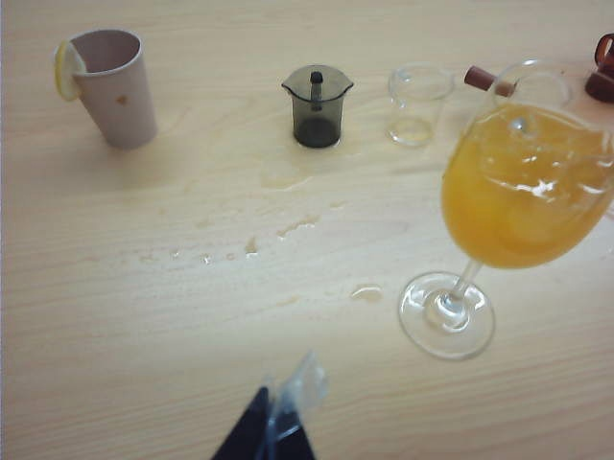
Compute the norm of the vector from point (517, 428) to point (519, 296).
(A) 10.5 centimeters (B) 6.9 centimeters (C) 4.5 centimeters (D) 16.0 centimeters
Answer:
(A) 10.5 centimeters
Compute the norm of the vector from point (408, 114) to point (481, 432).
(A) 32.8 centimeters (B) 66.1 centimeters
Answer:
(A) 32.8 centimeters
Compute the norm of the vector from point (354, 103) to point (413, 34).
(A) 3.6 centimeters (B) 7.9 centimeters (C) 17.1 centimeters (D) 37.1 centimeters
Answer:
(C) 17.1 centimeters
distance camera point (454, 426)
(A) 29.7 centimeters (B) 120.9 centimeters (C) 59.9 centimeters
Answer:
(A) 29.7 centimeters
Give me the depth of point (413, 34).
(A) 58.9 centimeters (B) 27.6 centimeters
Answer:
(A) 58.9 centimeters
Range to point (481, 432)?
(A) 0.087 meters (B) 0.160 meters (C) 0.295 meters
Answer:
(C) 0.295 meters
